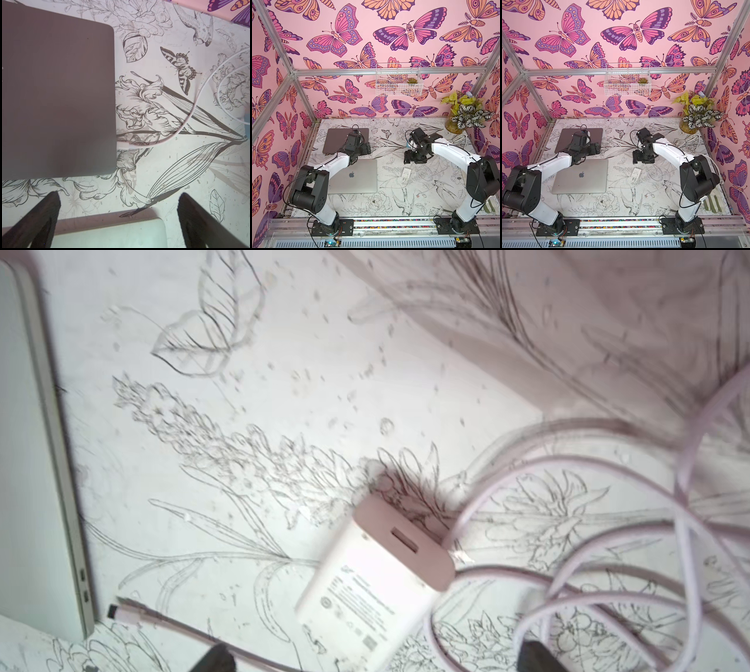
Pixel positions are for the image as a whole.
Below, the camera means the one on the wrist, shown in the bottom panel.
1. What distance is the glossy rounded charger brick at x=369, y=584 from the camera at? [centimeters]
approx. 15 cm
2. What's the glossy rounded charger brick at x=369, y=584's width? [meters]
approx. 0.04 m
